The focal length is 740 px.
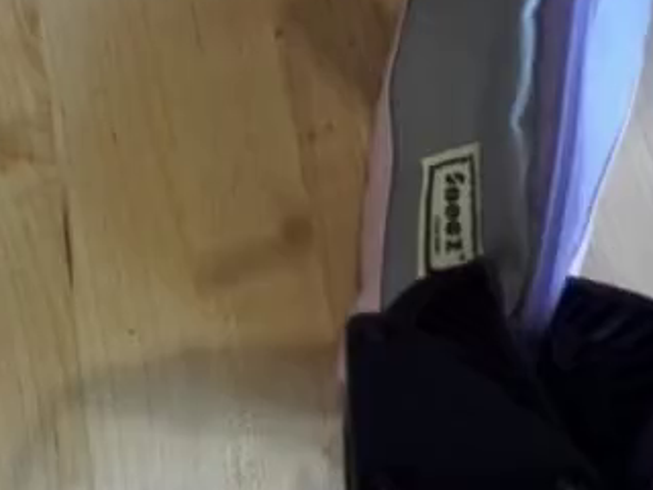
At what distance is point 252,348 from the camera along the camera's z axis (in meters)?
0.264

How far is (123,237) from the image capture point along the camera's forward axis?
27.6 centimetres

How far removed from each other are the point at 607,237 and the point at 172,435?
170mm

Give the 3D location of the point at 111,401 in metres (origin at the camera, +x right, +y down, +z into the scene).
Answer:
(-0.076, 0.055, 0.261)

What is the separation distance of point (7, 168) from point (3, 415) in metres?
0.092

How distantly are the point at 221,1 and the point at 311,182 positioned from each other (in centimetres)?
8.5

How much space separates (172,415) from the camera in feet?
0.851

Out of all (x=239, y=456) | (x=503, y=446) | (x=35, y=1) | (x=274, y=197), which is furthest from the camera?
(x=35, y=1)

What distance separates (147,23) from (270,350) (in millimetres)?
140

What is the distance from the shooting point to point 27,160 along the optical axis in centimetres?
28.5

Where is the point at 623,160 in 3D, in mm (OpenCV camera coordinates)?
(111, -32, 276)

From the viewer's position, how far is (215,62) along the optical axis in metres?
0.292

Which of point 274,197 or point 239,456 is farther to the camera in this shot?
point 274,197

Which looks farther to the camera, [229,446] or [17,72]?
[17,72]

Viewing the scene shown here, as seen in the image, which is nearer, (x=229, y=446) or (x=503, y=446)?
(x=503, y=446)

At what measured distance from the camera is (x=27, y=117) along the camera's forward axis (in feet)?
0.948

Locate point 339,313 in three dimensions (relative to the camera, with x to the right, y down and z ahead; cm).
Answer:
(0.5, 2.5, 26.7)

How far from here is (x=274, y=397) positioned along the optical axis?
0.852ft

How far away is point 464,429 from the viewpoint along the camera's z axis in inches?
4.41

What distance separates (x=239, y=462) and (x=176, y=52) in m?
0.158

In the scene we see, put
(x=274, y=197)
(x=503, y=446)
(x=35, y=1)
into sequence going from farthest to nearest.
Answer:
(x=35, y=1) → (x=274, y=197) → (x=503, y=446)

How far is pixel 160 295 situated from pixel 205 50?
0.099m

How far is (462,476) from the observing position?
0.340 feet
